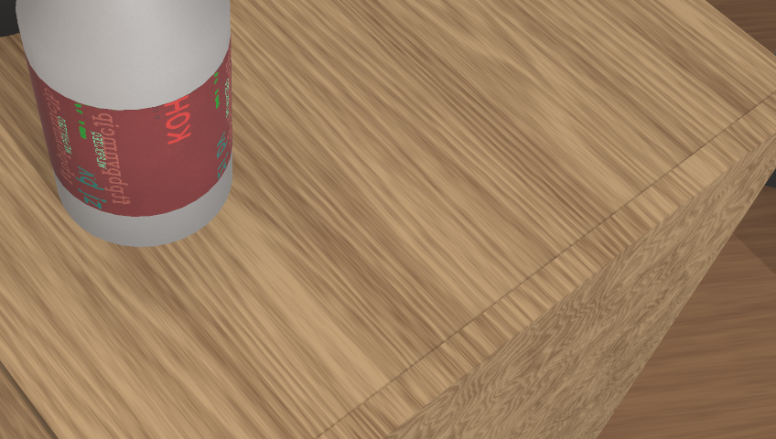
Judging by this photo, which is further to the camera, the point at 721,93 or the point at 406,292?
the point at 721,93

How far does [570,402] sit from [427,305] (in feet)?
0.548

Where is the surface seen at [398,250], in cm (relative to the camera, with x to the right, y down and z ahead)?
(0.3, 0.9, 31.5)

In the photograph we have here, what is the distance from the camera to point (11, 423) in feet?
1.922

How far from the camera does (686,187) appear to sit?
1.105ft

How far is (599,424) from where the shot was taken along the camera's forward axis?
569mm

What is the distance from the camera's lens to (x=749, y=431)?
64.0 cm

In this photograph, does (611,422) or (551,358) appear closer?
(551,358)

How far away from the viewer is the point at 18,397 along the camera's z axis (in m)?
0.594

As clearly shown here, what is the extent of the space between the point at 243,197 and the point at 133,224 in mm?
35

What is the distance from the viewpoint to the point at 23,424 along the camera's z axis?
0.586 m

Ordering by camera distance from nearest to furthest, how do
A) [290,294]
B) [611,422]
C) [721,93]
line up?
1. [290,294]
2. [721,93]
3. [611,422]

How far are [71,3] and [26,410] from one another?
0.396 meters

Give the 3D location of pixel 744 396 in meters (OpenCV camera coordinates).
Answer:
(0.205, 0.102, 0.651)

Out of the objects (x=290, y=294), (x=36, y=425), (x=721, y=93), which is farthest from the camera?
(x=36, y=425)

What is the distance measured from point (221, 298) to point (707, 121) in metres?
0.161

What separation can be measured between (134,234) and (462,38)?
0.125 meters

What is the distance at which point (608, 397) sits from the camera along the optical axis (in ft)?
1.707

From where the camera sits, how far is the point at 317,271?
1.011ft

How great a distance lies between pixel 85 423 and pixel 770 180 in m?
0.559

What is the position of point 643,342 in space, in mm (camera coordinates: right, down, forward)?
(107, 52, 474)

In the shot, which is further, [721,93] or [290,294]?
[721,93]

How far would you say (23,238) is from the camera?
0.304 meters
